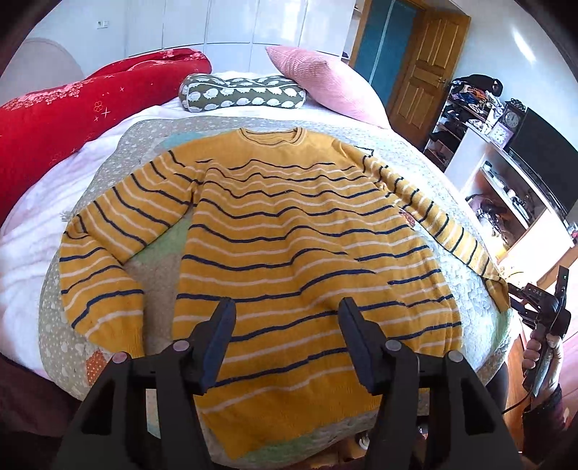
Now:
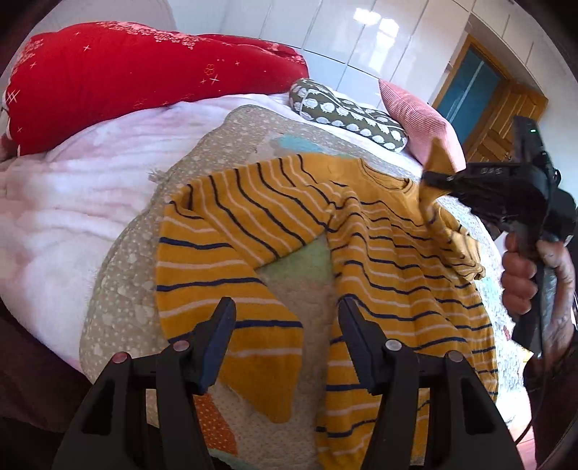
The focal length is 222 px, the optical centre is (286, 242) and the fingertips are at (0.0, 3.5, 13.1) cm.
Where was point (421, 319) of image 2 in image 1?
[297, 261]
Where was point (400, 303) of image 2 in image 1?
[272, 250]
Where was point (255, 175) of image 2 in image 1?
[131, 184]
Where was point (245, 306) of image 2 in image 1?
[101, 286]
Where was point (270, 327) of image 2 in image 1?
[114, 297]
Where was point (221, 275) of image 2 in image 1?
[93, 270]
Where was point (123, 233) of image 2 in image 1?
[50, 267]
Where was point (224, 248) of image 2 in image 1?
[97, 251]
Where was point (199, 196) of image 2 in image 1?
[89, 219]
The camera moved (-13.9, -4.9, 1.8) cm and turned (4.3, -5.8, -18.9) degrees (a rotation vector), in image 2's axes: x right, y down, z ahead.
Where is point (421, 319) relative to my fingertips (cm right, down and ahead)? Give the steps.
Match in image 1: (297, 261)
Lens distortion: too large to triangulate
Depth ~ 22.4 cm
Right of the camera ~ 16.4 cm
Down from the camera ~ 9.4 cm
Offset = (right, down, depth) - fingertips = (16.4, 9.4, 22.4) - (0.0, 3.5, 13.1) = (16.4, 5.9, 9.3) cm
Between the fingers? no
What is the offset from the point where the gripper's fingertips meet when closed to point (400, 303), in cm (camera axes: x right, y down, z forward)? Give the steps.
Match in image 1: (272, 250)
Lens distortion: too large to triangulate
Depth ~ 24.3 cm
Right of the camera ~ 14.2 cm
Down from the camera ~ 7.5 cm
Offset = (right, down, depth) - fingertips = (14.2, 7.5, 24.3) - (0.0, 3.5, 13.1) = (14.2, 4.0, 11.2) cm
Between the fingers? no
